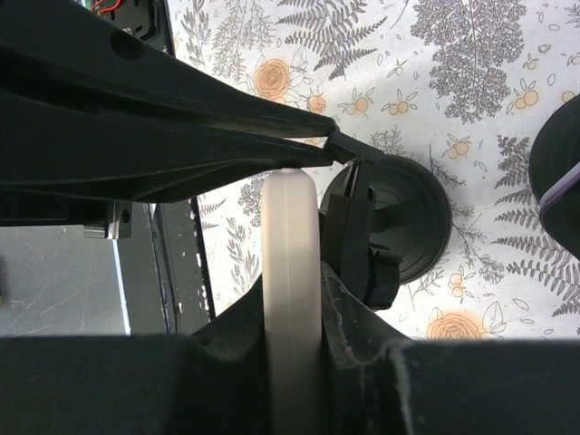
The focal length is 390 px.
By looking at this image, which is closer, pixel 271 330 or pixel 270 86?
pixel 271 330

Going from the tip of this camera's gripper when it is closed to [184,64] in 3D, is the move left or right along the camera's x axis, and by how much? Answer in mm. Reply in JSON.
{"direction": "left", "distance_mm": 37}

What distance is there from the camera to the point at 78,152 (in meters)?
0.103

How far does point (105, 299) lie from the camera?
1.610 ft

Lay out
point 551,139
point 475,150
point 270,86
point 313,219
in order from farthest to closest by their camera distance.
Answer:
point 270,86 > point 475,150 > point 551,139 > point 313,219

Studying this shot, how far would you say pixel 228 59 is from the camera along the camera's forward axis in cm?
41.4

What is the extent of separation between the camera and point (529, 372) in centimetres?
3.2

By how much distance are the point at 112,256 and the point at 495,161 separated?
429mm

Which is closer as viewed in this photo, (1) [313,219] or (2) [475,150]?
(1) [313,219]

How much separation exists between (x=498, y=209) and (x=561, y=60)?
0.117 m

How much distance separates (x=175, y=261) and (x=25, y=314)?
29.1 centimetres

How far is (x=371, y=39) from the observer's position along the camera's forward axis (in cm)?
34.5

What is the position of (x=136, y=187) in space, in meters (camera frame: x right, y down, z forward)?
(-0.057, -0.011, 0.147)

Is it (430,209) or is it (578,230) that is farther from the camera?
(430,209)

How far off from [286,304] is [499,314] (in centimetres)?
27.7

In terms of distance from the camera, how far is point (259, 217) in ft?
1.295

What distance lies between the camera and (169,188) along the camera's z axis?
166 millimetres

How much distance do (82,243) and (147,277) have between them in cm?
11.8

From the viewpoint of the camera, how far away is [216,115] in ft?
0.419

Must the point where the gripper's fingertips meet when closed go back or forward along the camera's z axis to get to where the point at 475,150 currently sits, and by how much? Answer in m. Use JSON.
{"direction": "forward", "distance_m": 0.156}

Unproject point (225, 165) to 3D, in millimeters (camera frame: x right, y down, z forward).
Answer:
(-24, -20, 149)

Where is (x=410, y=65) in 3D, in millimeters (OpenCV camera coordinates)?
(102, -129, 329)

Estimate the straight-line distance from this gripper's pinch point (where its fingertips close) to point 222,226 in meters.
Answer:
0.276

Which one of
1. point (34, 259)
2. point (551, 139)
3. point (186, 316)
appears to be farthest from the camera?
point (34, 259)

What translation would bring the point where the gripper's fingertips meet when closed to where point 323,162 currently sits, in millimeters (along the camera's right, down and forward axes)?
(9, -41, 4)

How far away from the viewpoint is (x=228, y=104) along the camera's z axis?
12.9cm
